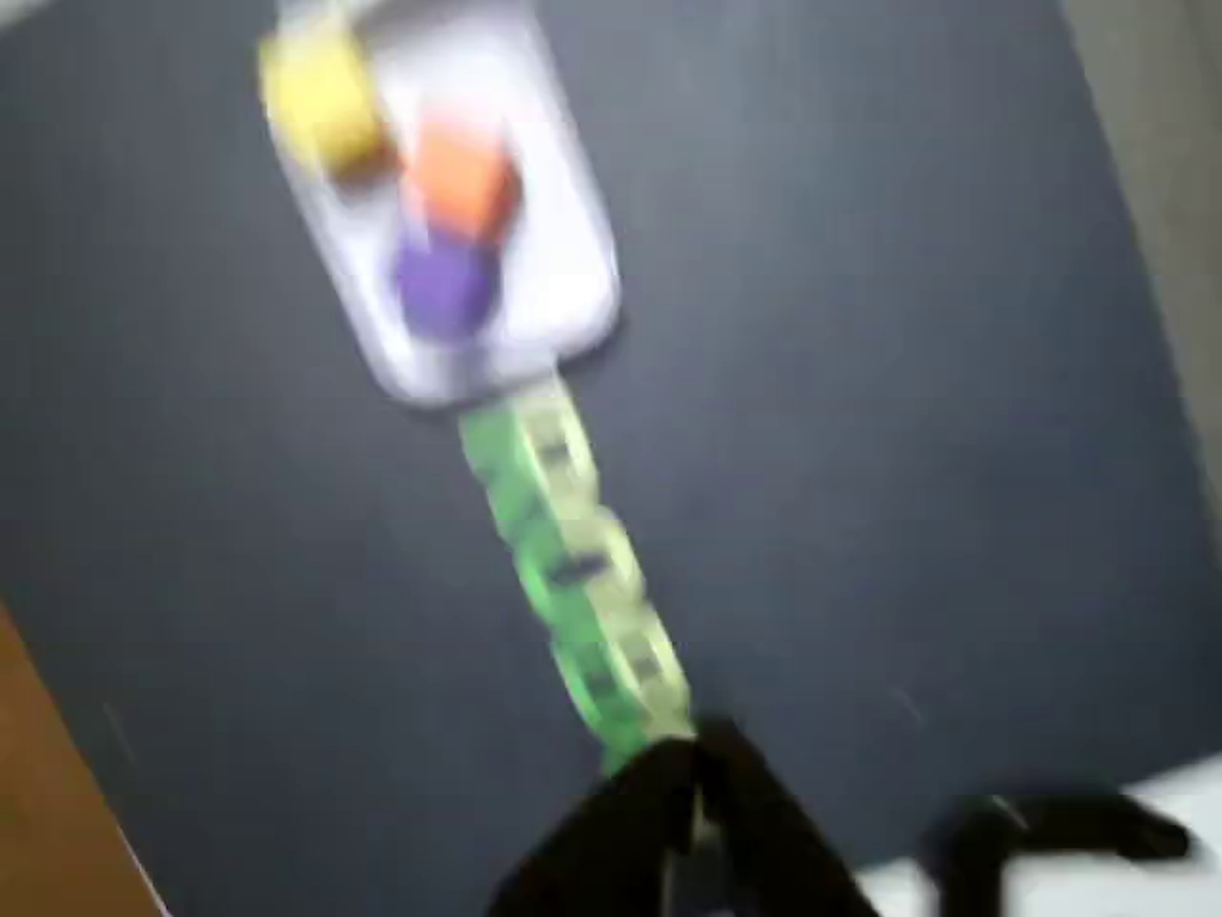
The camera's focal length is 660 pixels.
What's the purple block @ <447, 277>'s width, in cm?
It measures about 3.2 cm.

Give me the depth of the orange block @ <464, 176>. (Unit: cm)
Somewhere near 20.2 cm.

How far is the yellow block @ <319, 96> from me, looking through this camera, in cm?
About 20.2 cm from the camera.

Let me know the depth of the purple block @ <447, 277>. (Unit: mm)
The depth is 211 mm.

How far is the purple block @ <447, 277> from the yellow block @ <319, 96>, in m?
It's about 0.065 m.

